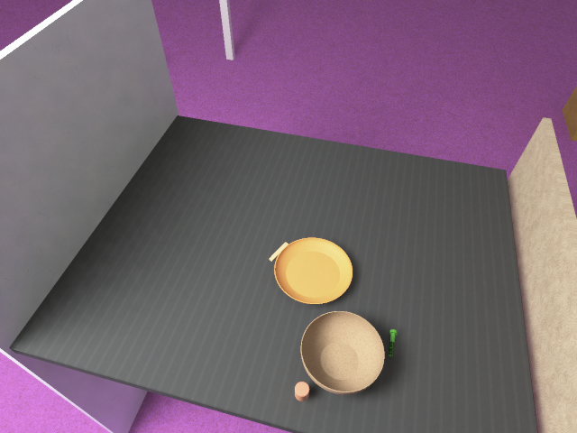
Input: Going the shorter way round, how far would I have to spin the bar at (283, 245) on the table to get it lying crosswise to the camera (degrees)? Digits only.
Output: 52
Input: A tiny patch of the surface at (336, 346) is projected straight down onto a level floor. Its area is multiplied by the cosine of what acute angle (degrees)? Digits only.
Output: 1
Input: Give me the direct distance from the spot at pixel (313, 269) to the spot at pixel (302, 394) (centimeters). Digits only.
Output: 31
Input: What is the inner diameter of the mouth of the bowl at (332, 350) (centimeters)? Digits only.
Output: 16
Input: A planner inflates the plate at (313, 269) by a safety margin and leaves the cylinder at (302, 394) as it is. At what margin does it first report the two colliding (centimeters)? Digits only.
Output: 17
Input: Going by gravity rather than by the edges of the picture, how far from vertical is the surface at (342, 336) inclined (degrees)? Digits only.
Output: 58
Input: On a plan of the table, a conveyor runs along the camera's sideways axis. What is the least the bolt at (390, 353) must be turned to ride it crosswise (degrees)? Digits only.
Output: 17
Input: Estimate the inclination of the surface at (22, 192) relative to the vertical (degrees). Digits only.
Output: 0
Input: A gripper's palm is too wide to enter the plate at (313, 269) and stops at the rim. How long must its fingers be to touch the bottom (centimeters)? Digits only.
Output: 2
